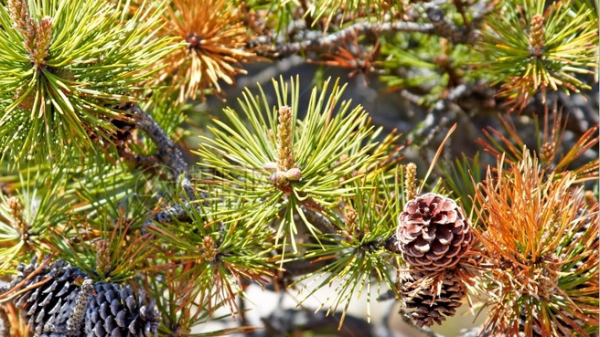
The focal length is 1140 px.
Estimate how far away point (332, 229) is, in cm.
66.7
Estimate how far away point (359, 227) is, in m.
0.654
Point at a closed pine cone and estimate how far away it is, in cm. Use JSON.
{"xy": [48, 296], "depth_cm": 66.3}
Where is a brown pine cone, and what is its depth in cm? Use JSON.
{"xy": [433, 233], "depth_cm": 60.4}
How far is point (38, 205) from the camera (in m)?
0.717
